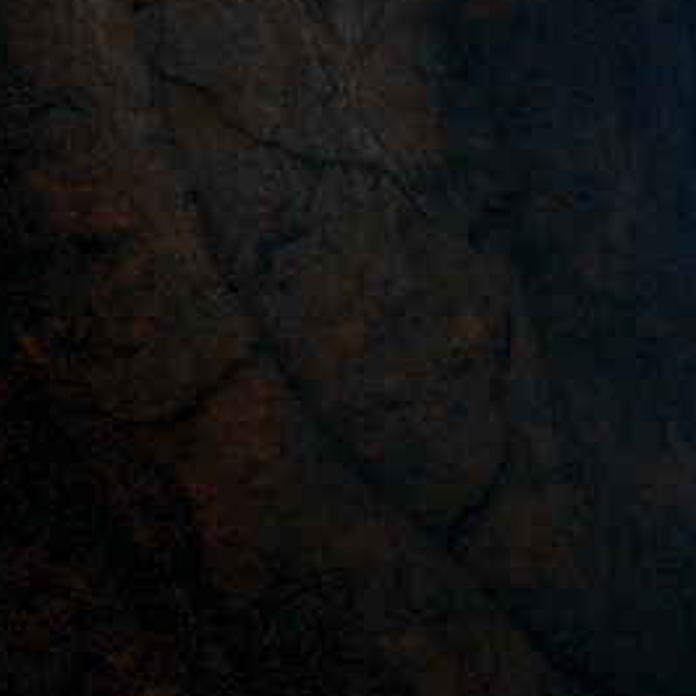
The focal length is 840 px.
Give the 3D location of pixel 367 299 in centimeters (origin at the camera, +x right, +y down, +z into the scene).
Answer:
(8, -28, 474)

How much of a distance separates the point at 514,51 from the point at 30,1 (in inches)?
181

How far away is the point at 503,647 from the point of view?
12.8 ft

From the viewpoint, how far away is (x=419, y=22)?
20.4ft

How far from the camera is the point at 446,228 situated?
5382 mm

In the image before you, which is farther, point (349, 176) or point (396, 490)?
point (349, 176)

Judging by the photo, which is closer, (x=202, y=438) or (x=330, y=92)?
(x=202, y=438)

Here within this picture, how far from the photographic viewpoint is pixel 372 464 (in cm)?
442

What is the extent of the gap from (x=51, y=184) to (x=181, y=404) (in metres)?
1.14

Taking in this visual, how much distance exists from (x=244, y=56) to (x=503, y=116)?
2795 mm

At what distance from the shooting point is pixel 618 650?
4.14 meters

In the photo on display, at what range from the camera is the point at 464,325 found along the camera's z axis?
502 cm

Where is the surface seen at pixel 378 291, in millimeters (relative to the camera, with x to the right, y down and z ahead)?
(142, -329, 4818)

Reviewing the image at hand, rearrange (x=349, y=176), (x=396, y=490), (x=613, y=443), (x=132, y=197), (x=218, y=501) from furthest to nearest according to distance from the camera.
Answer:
(x=613, y=443)
(x=349, y=176)
(x=396, y=490)
(x=132, y=197)
(x=218, y=501)

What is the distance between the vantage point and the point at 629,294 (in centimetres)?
656

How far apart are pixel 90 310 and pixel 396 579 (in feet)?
6.08

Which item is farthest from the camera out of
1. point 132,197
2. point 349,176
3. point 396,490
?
point 349,176

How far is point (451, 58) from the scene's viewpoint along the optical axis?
21.7ft

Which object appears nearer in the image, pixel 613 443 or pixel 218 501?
pixel 218 501

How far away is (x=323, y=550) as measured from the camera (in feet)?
12.6

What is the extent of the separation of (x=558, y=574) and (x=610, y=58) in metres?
5.82

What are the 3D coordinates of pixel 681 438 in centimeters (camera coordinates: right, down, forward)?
(215, 58, 601)

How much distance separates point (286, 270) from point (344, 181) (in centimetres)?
76
